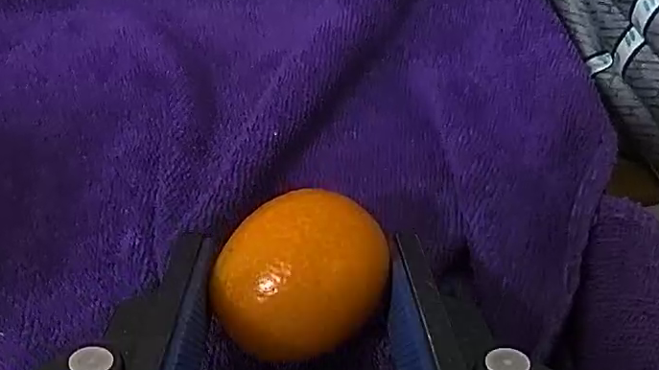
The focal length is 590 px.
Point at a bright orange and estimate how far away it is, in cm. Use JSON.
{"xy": [300, 272], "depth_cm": 10.1}
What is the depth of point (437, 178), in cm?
14.2
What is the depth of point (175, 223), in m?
0.140
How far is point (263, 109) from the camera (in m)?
0.155
